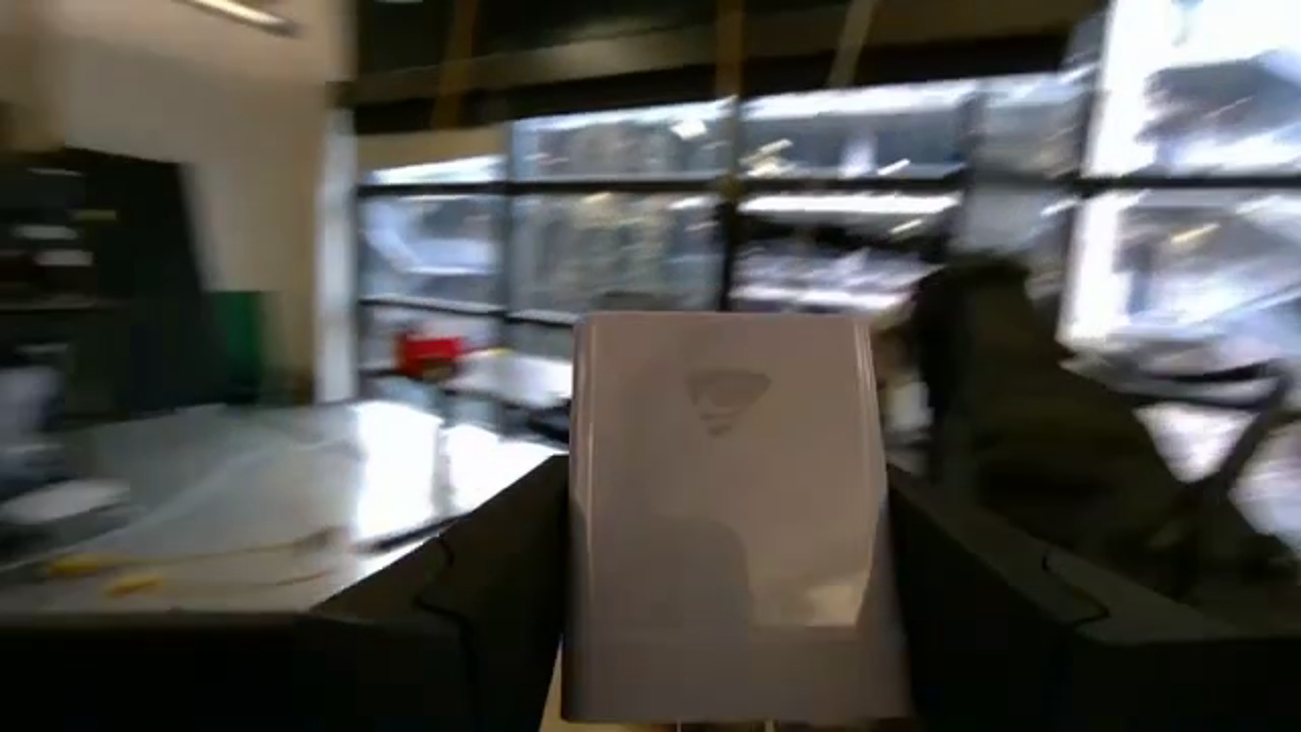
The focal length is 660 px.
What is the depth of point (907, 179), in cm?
302.4
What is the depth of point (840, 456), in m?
0.09
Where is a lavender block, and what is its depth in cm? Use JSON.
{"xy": [726, 507], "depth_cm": 8.7}
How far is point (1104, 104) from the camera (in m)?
2.65
